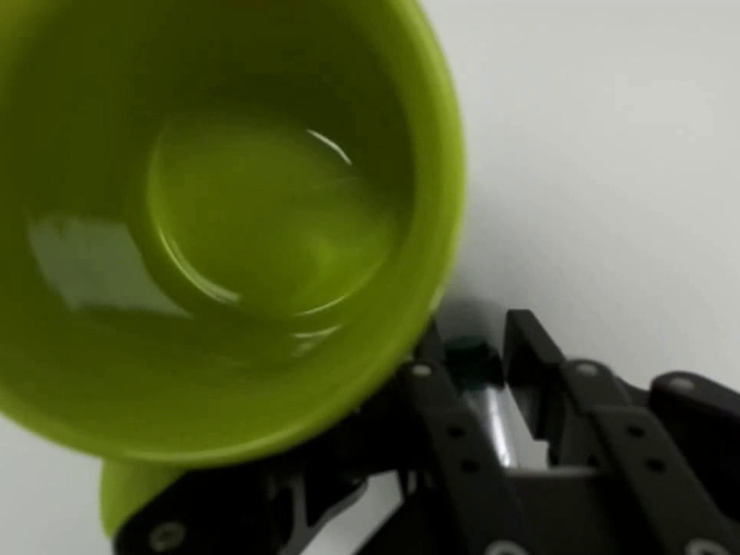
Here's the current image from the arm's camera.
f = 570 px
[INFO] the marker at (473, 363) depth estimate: 166mm
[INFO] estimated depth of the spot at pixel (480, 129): 171mm
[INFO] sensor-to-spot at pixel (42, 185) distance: 129mm
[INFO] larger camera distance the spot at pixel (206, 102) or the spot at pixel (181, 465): The spot at pixel (206, 102)
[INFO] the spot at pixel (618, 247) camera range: 174mm
